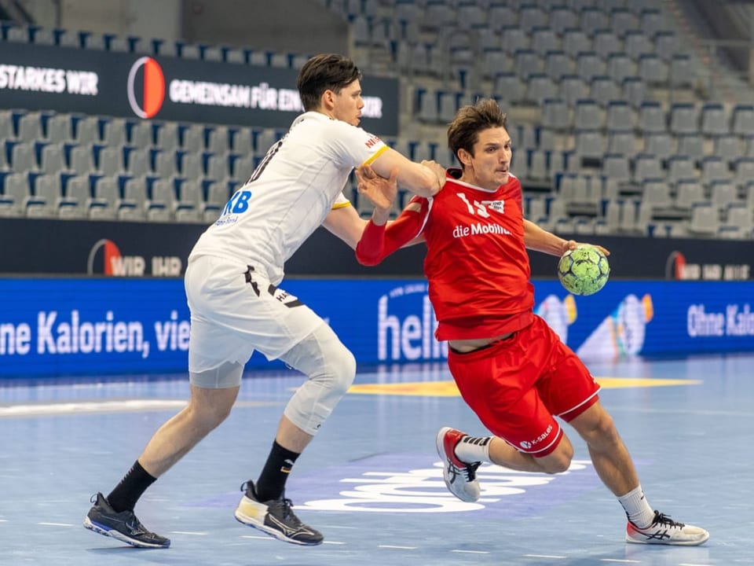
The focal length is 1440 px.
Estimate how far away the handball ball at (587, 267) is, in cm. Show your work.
Endpoints: (557, 270), (610, 270)
Physical span ≈ 24.6 cm
Span in pixels = 610 - 557 = 53 px
Depth = focal length * physical span / span in pixels = 1440 * 24.6 / 53 = 668.4 cm
